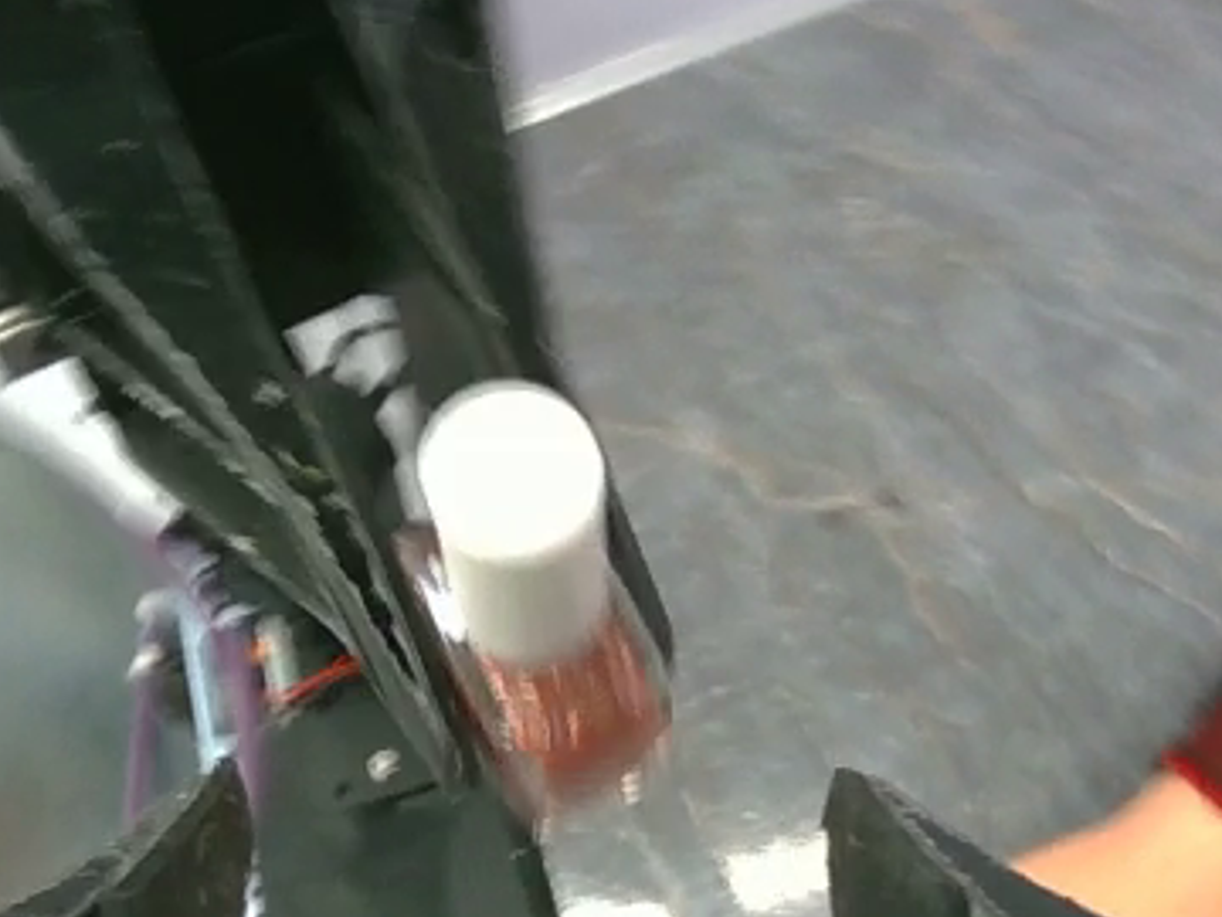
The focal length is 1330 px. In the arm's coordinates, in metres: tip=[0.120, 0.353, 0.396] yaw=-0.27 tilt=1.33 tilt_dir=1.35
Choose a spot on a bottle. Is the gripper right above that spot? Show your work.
Bottle: pixel (548, 650)
Spot straight below the gripper: (548, 813)
Error right in the picture ~ 0.006 m
Error up in the picture ~ 0.010 m
Picture right, in the arm's axes = (cos(yaw), sin(yaw)) = (cos(-0.27), sin(-0.27)) = (0.964, -0.267)
Picture up, in the arm's axes = (-sin(yaw), cos(yaw)) = (0.267, 0.964)
Move = error right * picture right + error up * picture up = 0.006 * (0.964, -0.267) + 0.010 * (0.267, 0.964) = (0.008, 0.008) m
Goal = tip + move = (0.120, 0.353) + (0.008, 0.008) = (0.128, 0.361) m
Distance to move = sqrt(0.008**2 + 0.008**2) = 0.011 m
Lined up (within 0.02 m)? 0.011 < 0.02, so yes
